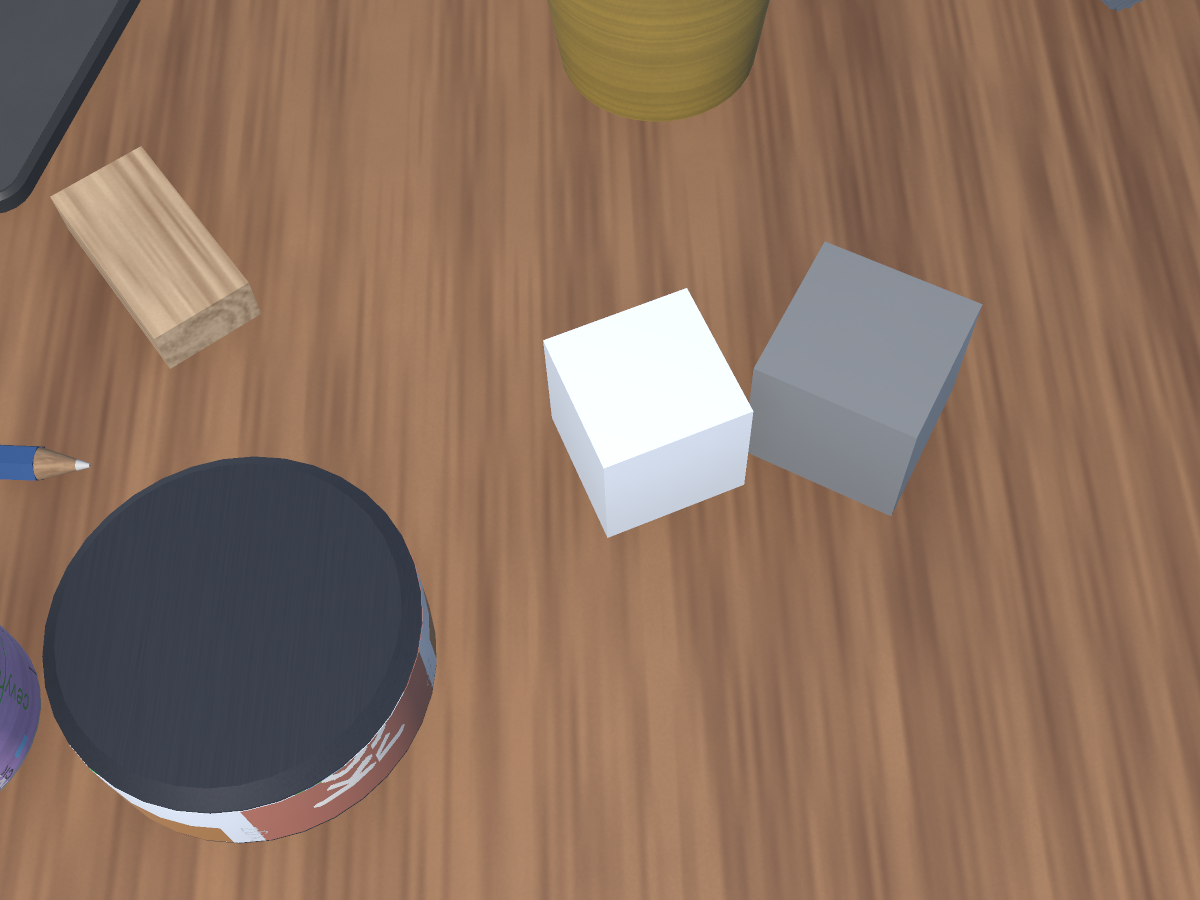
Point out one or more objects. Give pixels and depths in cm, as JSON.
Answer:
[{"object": "can", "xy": [242, 649], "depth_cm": 32.9}, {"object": "block", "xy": [157, 256], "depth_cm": 40.5}]

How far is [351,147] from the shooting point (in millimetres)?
440

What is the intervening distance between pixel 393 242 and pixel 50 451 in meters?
0.11

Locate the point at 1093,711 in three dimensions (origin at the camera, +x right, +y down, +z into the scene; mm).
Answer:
(116, 62, 353)

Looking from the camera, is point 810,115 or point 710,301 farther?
point 810,115

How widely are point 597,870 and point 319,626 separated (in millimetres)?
83

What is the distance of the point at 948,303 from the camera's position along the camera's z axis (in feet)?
1.18

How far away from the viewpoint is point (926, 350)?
0.35 meters

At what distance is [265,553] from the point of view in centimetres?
34.0

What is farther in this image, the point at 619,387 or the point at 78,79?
the point at 78,79

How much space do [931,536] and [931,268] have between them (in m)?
0.08

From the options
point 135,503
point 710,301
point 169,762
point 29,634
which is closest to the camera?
point 169,762

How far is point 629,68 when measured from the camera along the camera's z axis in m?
0.42

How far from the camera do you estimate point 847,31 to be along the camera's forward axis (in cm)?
45.6

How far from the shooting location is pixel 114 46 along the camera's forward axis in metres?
0.46

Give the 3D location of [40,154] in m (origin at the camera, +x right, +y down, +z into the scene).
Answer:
(-0.162, -0.085, 0.433)

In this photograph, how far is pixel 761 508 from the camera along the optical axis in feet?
1.25

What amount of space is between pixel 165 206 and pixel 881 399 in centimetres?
20.3
